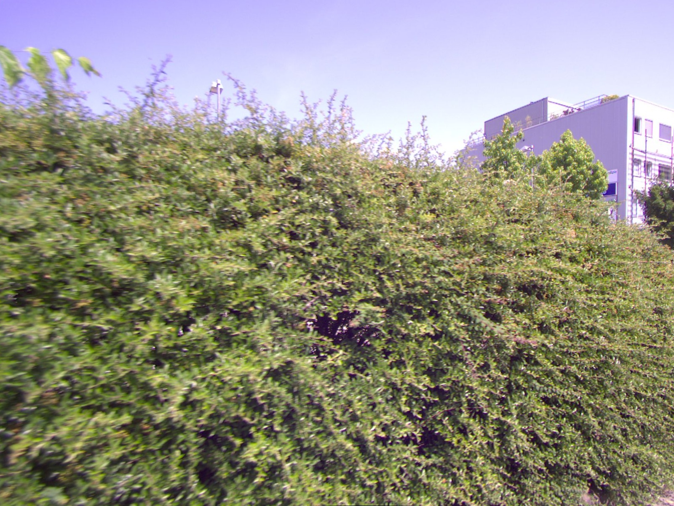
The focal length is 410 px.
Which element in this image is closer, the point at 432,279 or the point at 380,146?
the point at 432,279

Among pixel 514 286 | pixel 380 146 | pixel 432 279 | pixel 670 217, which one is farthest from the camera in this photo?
pixel 670 217

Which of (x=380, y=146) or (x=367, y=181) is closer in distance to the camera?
(x=367, y=181)

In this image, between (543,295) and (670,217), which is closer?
(543,295)

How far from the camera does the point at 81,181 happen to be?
171cm

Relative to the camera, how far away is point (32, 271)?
152 cm

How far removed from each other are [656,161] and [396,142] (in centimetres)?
4325

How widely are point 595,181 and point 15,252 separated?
2316 centimetres

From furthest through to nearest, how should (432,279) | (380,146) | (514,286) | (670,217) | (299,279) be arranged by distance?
(670,217), (380,146), (514,286), (432,279), (299,279)

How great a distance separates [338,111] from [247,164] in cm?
3284

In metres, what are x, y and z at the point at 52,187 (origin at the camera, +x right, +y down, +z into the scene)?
(-1.07, -0.24, 1.66)

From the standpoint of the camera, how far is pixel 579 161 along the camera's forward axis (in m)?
20.1

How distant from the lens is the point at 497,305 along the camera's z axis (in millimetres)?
1963

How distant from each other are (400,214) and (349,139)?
0.61m

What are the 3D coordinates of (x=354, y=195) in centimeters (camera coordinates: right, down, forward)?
(8, -25, 190)

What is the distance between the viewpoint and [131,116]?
203 cm

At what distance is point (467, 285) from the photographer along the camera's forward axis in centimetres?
184

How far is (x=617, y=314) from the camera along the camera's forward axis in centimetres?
238

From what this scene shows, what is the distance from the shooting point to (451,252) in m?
1.87

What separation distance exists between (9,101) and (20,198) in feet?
1.98

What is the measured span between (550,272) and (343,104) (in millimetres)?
1372

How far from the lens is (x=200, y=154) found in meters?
32.1

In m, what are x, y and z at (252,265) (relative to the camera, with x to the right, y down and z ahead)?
(-0.29, 0.04, 1.45)
